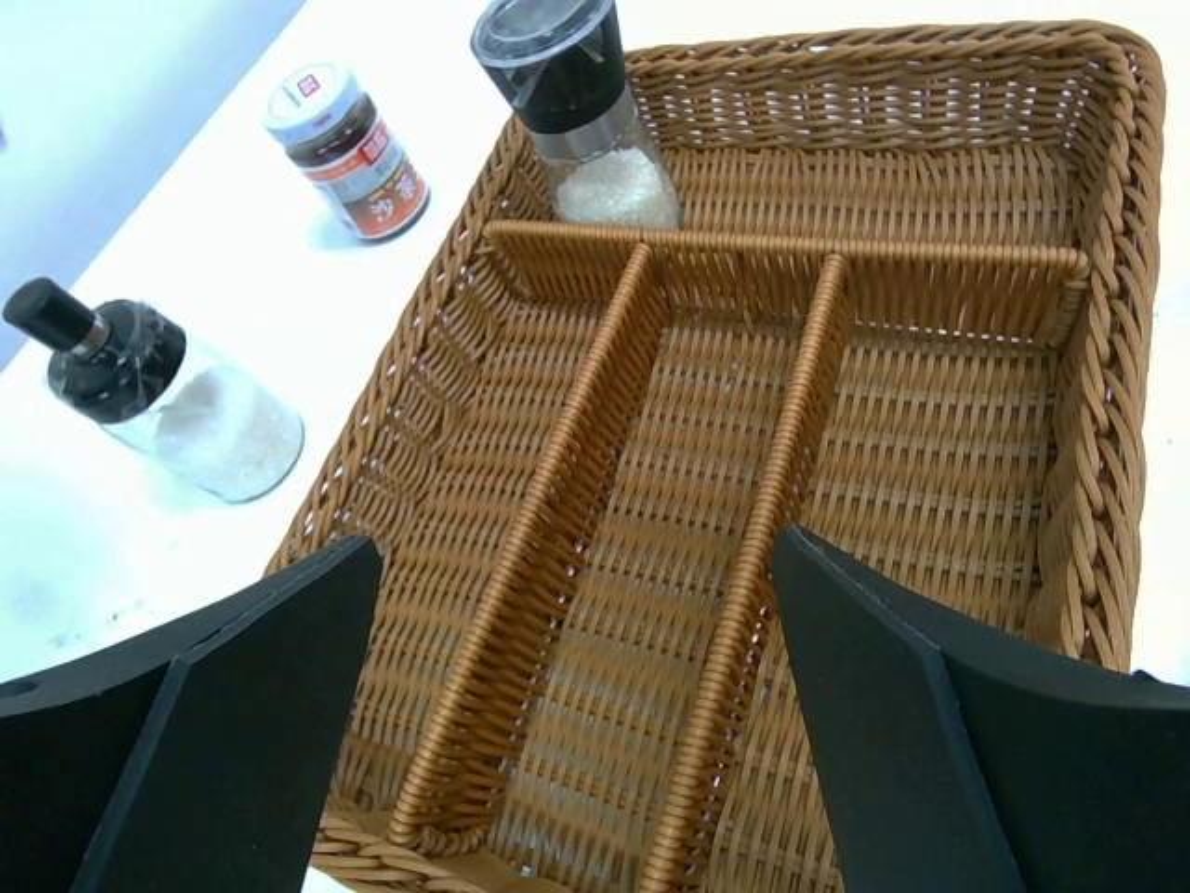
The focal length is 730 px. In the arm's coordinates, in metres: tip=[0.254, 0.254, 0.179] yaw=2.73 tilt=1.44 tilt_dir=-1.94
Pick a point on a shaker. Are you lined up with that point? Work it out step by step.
Shaker: pixel (158, 389)
Going straight down, the gripper lands at: (719, 709)
Offset right in the picture ≈ -0.231 m
Offset up in the picture ≈ 0.144 m
Picture right, in the arm's axes = (cos(yaw), sin(yaw)) = (cos(2.73), sin(2.73)) = (-0.916, 0.400)
Picture up, in the arm's axes = (-sin(yaw), cos(yaw)) = (-0.400, -0.916)
Move = offset right × picture right + offset up × picture up = -0.231 × (-0.916, 0.400) + 0.144 × (-0.400, -0.916) = (0.154, -0.224) m
New position = tip + move = (0.254, 0.254) + (0.154, -0.224) = (0.408, 0.030) m
Length of the move = √(0.154² + (-0.224)²) = 0.272 m
Lined up (within 0.02 m)? 0.272 ≥ 0.02, so no
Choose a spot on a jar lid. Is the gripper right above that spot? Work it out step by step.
Jar lid: pixel (317, 97)
Going straight down, the gripper lands at: (719, 709)
Offset right in the picture ≈ -0.175 m
Offset up in the picture ≈ 0.325 m
Picture right, in the arm's axes = (cos(yaw), sin(yaw)) = (cos(2.73), sin(2.73)) = (-0.916, 0.400)
Picture up, in the arm's axes = (-sin(yaw), cos(yaw)) = (-0.400, -0.916)
Move = offset right × picture right + offset up × picture up = -0.175 × (-0.916, 0.400) + 0.325 × (-0.400, -0.916) = (0.030, -0.368) m
New position = tip + move = (0.254, 0.254) + (0.030, -0.368) = (0.284, -0.114) m
Length of the move = √(0.030² + (-0.368)²) = 0.369 m
Lined up (within 0.02 m)? 0.369 ≥ 0.02, so no
